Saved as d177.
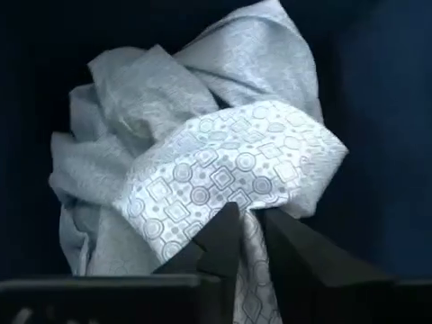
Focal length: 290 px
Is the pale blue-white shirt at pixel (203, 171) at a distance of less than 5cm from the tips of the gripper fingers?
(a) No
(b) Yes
b
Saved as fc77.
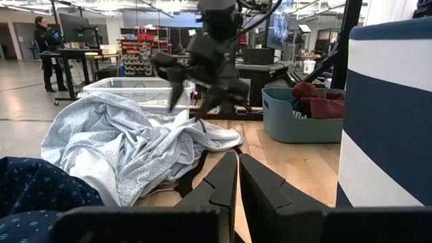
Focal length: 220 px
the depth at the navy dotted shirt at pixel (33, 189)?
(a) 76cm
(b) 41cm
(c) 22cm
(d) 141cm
c
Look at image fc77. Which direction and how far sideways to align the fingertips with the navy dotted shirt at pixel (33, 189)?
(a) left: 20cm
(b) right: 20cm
a
